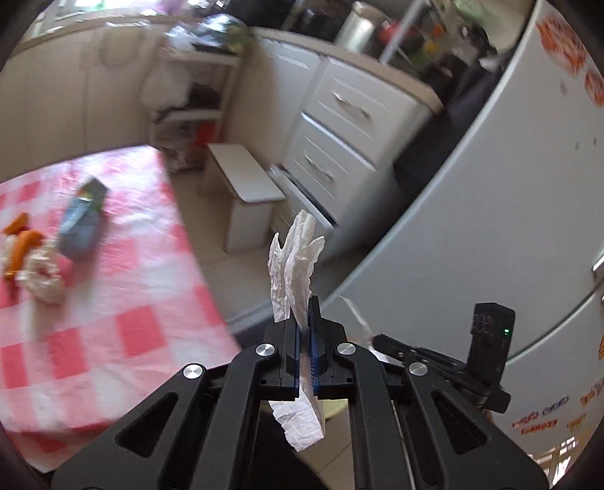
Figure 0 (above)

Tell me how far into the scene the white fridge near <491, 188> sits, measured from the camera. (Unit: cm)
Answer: 27.7 centimeters
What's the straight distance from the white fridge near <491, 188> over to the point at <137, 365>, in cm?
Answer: 54.5 centimeters
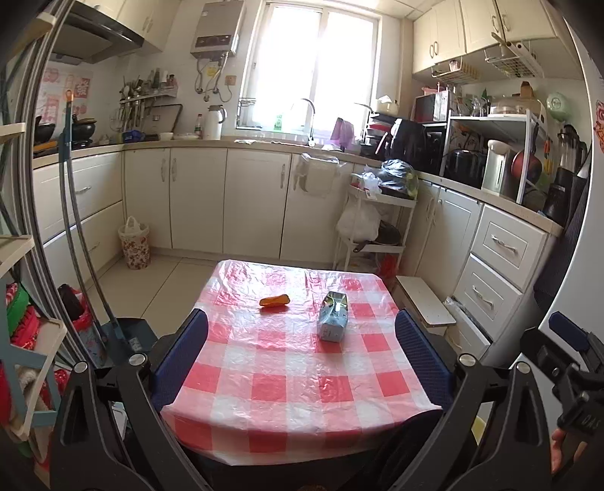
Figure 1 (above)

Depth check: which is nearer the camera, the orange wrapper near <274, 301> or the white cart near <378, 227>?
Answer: The orange wrapper
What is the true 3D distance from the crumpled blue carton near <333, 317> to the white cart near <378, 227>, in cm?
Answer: 84.6 centimeters
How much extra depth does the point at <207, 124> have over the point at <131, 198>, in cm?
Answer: 23.0 centimeters
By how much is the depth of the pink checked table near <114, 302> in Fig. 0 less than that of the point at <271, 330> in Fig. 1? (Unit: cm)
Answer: 24.1 centimeters
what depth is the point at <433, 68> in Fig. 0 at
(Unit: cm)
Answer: 59.4 centimeters
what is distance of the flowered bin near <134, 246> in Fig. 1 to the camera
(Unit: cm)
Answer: 116.6 centimeters
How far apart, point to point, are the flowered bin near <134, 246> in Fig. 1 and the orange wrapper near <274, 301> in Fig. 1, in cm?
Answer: 116.5 centimeters
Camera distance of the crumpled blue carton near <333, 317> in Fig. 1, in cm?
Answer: 44.7 centimeters
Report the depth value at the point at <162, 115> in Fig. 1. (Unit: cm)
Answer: 139.5 centimeters
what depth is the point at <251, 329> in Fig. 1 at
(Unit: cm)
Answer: 44.1 centimeters
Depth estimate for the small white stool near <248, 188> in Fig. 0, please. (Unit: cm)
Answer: 74.1 centimeters
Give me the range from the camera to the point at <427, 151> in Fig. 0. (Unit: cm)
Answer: 50.0 centimeters
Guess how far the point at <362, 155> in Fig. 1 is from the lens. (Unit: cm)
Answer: 169.4 centimeters
